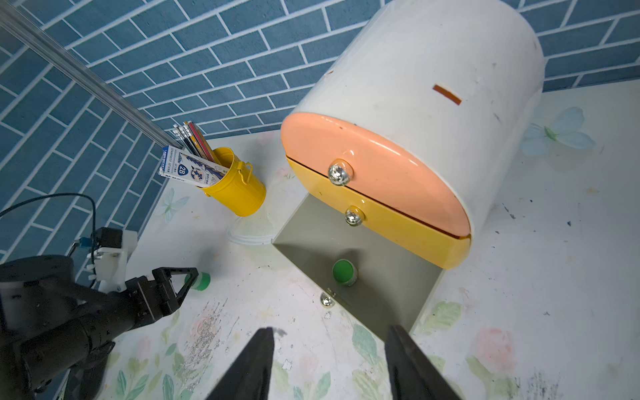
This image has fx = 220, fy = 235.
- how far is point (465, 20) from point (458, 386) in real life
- 0.368 m
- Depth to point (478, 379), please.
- 0.274 m
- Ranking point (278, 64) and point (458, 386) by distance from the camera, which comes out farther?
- Point (278, 64)
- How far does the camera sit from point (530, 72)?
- 0.191 m
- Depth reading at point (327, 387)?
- 0.320 m
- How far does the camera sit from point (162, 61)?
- 0.498 m
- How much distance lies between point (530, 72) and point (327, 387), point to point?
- 0.409 m
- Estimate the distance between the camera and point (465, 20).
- 0.189 m
